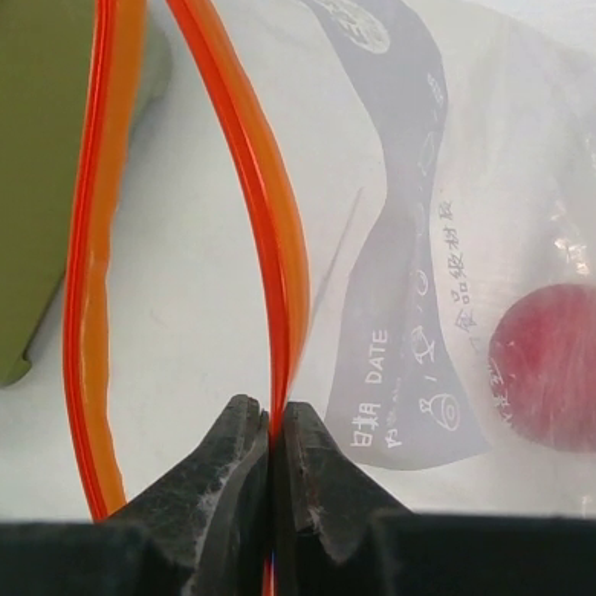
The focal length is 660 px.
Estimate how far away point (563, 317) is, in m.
0.334
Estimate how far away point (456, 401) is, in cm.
35.9
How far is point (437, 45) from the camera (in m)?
0.383
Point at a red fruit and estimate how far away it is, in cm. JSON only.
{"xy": [576, 344], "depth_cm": 32.9}
